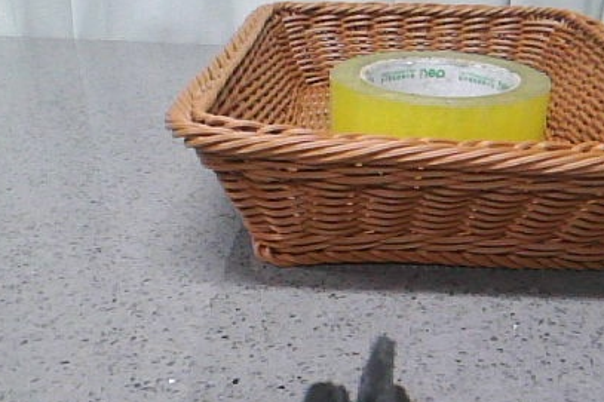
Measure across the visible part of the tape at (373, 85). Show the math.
True size: about 10.4 cm
Edge pixels: (330, 96), (548, 96)
Size in the image = 548 - 330 = 218 px
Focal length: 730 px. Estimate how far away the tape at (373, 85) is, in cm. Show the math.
Distance = focal length * true size / size in the image = 730 * 10.4 / 218 = 34.8 cm
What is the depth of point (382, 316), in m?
0.283
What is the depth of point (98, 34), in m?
0.725
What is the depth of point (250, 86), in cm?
40.6
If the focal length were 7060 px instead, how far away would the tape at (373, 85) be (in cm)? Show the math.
Distance = focal length * true size / size in the image = 7060 * 10.4 / 218 = 336.8 cm
